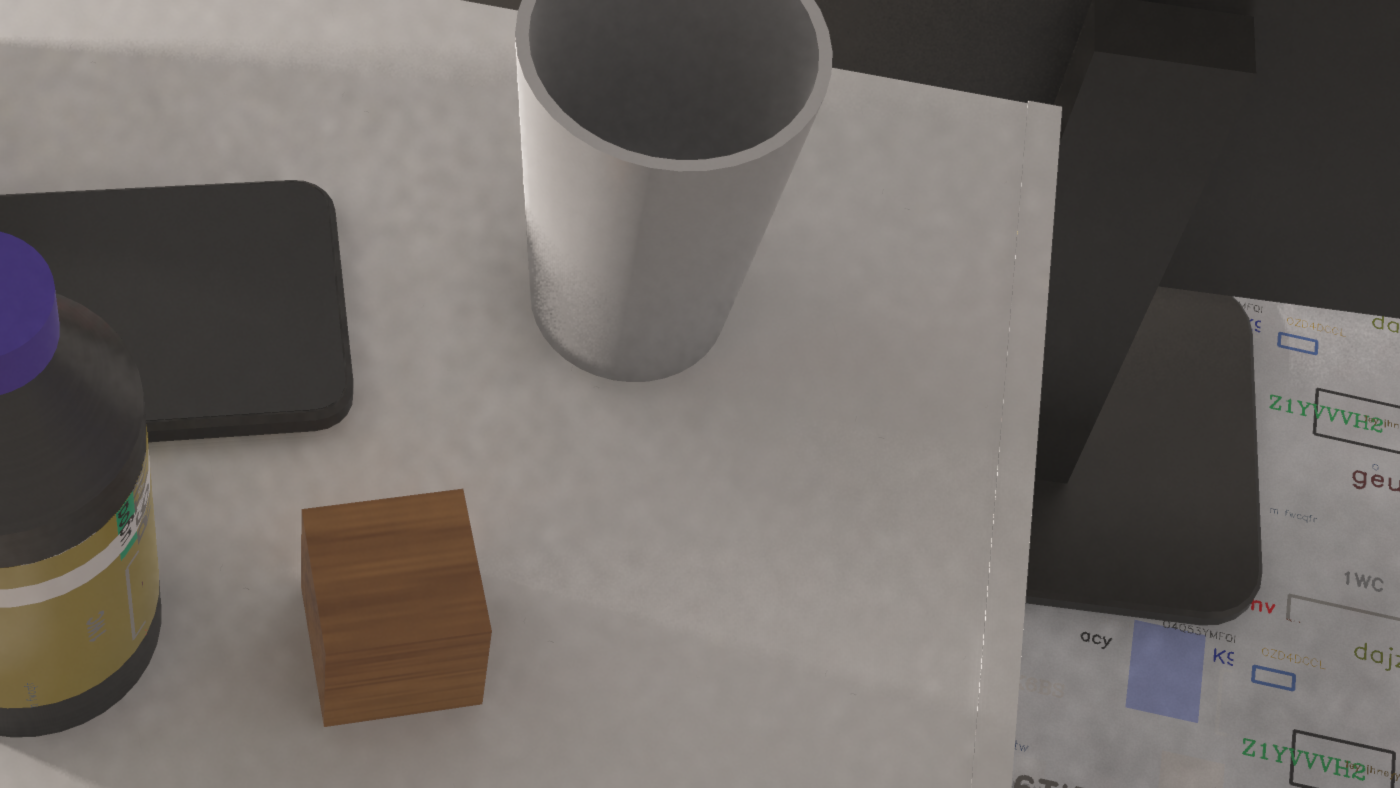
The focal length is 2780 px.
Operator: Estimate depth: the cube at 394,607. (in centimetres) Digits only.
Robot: 60.3
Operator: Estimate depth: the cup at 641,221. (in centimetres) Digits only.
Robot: 61.5
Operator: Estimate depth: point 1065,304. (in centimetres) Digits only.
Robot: 104.5
